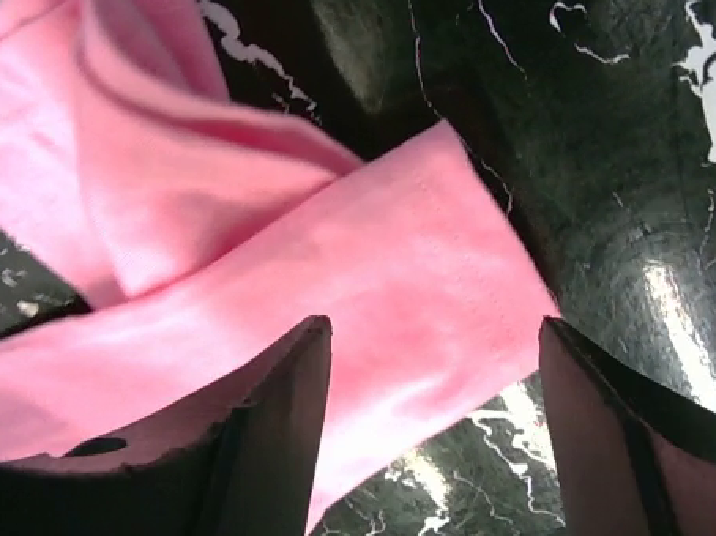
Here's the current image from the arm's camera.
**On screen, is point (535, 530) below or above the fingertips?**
Below.

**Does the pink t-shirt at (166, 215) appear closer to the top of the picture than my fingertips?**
Yes.

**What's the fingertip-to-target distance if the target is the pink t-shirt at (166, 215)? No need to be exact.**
Roughly 81 millimeters.

